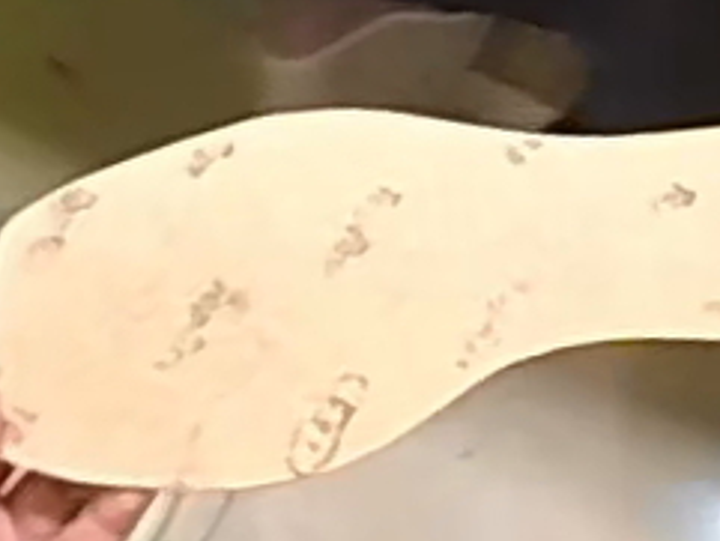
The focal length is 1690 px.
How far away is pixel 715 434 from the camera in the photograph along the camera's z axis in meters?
1.26

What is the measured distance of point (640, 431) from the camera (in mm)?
1267

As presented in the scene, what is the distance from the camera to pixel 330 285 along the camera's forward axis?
411 millimetres

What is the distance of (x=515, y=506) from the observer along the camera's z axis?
4.170 feet

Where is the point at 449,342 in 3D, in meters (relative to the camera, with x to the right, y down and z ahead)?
(0.022, 0.018, 0.412)

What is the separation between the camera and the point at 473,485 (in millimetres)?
1279

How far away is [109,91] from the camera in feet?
4.96

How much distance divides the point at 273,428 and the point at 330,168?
0.213 ft

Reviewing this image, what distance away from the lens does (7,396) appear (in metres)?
0.41

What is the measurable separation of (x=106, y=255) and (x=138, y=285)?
1.0 cm

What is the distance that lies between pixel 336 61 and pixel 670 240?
3.161 ft

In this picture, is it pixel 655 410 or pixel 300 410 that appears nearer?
pixel 300 410

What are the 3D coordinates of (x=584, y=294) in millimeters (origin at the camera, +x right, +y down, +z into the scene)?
(56, 6, 417)

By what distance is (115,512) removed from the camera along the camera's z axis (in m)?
0.42

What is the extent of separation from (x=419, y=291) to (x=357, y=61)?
97.0 centimetres

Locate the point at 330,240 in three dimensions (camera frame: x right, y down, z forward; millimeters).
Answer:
(-7, -7, 413)

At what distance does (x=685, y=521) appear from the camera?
1256 mm

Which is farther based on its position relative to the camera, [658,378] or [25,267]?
[658,378]

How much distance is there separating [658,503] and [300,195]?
2.945 feet

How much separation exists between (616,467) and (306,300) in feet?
2.92

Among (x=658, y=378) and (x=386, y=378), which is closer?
(x=386, y=378)
